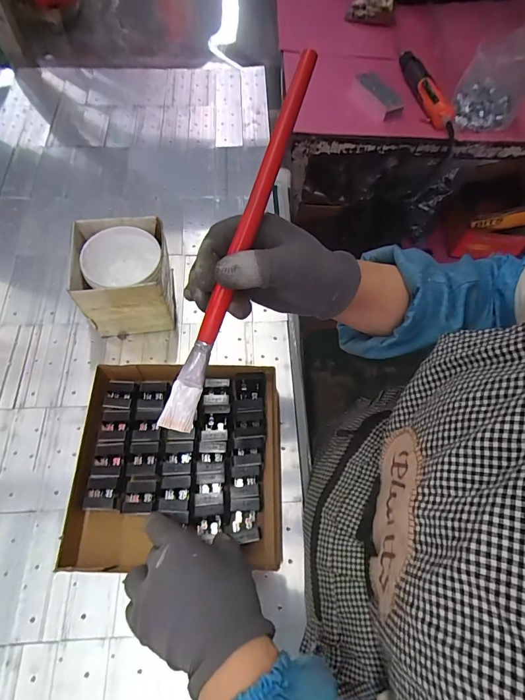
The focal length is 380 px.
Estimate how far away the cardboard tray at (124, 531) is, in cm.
43.2
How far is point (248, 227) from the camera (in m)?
0.262
